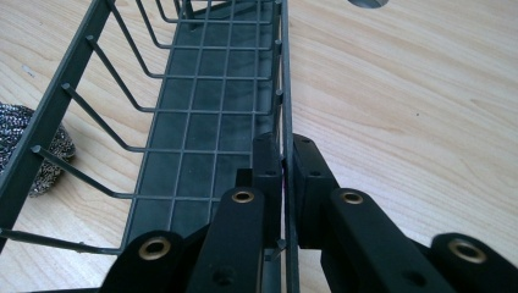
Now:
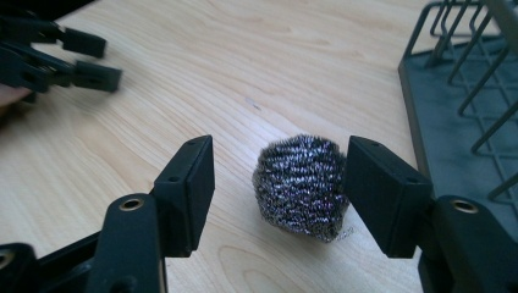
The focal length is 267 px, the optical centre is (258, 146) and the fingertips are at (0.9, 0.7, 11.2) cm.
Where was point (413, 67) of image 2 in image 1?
[182, 30]
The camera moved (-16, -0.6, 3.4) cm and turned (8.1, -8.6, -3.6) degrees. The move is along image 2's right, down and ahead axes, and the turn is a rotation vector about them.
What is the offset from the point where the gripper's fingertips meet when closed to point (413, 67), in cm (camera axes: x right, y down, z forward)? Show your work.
In image 1: (182, 30)
Lens distortion: small
Corrected for the turn = (182, 30) rotated by (-8.1, 8.6, 3.6) degrees = (232, 72)
Parallax in x = 232 - 413 = -181 px
Pixels from centre = 232 - 258 = -26 px
Depth = (focal length × move right - pixels from centre × move ahead) / parallax = (267 × (-16) - (-26) × 3.4) / (-181) = (-4272 - (-88.4)) / (-181) = -4183.6 / (-181) = 23.1 cm
Right of the camera ≈ 13.6 cm
Down from the camera ≈ -6.9 cm
Offset = (right, down, depth) - fingertips = (13.6, -6.9, 23.1) - (0.9, 0.7, 11.2) = (12.7, -7.6, 11.9) cm
If I closed now, would that point be between the fingertips? no
